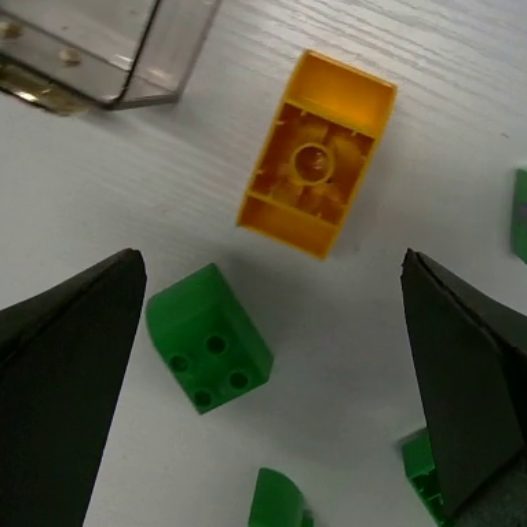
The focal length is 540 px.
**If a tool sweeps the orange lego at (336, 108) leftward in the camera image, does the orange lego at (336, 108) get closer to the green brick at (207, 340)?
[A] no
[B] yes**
[B]

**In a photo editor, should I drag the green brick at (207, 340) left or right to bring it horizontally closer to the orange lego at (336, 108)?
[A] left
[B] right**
[B]

